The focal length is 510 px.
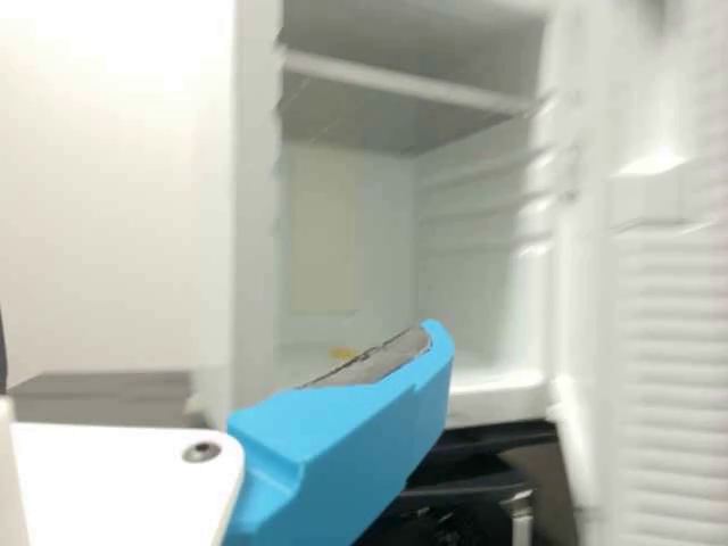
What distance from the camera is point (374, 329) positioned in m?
0.633

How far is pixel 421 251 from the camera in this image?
64.3 cm

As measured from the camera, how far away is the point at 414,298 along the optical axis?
64.1 cm

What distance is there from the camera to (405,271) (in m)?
0.646

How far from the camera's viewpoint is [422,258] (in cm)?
64.1

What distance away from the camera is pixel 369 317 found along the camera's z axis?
2.068 ft
